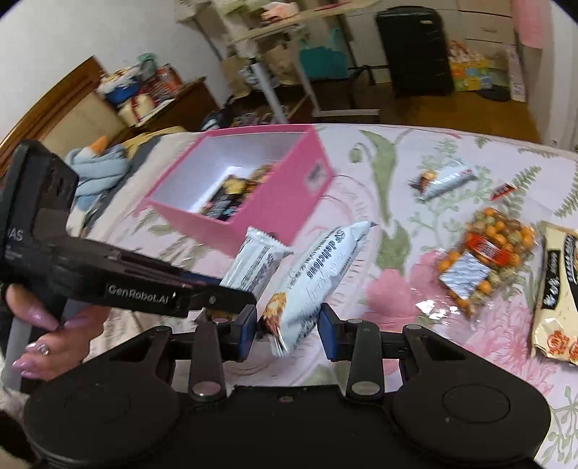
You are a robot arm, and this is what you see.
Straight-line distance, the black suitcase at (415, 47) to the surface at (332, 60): 49.9 centimeters.
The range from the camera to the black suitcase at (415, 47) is 99.5 centimeters.
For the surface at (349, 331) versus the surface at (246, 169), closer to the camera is the surface at (349, 331).
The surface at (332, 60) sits 127.4 centimeters from the camera.
